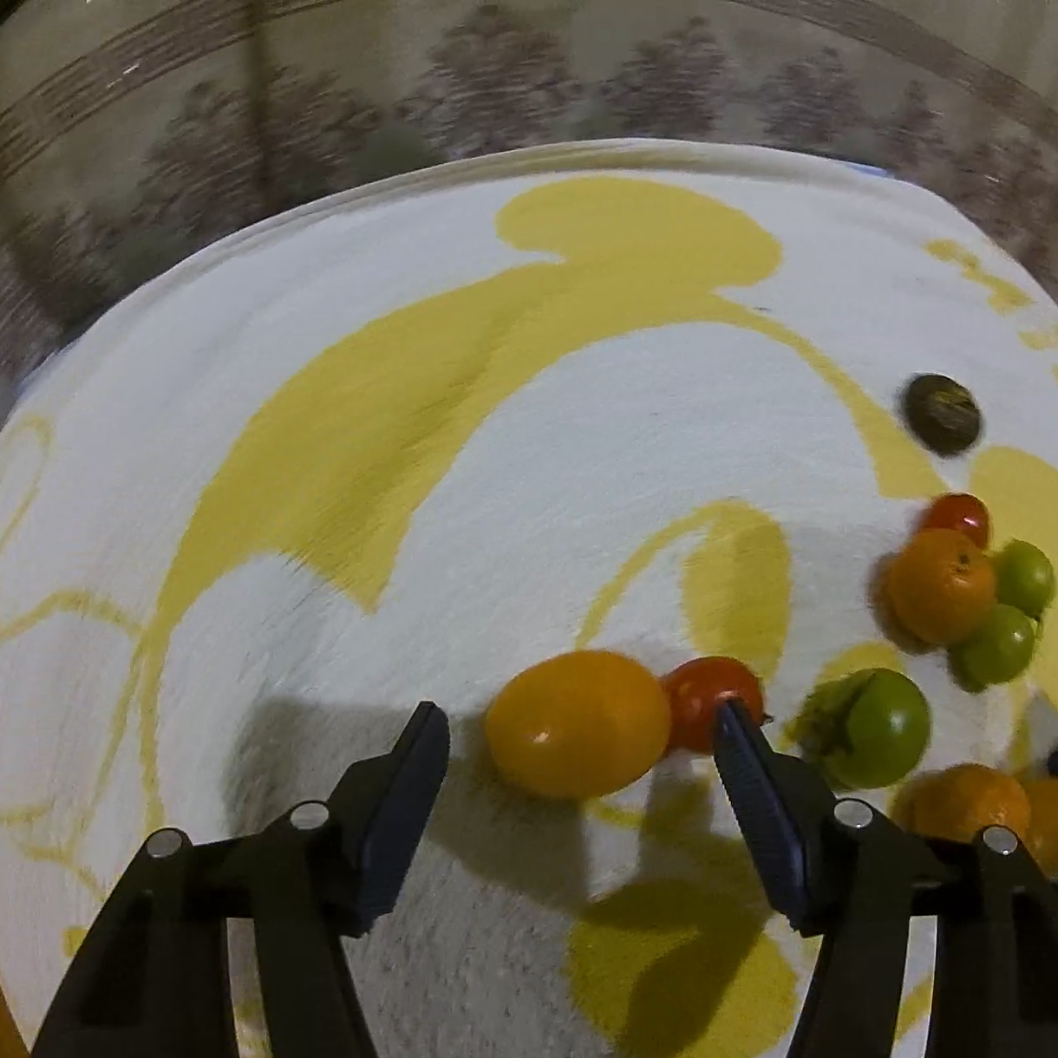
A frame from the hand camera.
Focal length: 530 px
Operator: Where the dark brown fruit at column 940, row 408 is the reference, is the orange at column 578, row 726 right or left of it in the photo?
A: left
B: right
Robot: A
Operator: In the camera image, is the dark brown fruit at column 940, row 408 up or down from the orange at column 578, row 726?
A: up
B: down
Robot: A
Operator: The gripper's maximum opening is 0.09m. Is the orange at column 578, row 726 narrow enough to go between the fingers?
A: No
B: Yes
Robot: B
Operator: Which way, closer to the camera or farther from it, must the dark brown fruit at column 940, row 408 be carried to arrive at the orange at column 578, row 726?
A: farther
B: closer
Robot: B
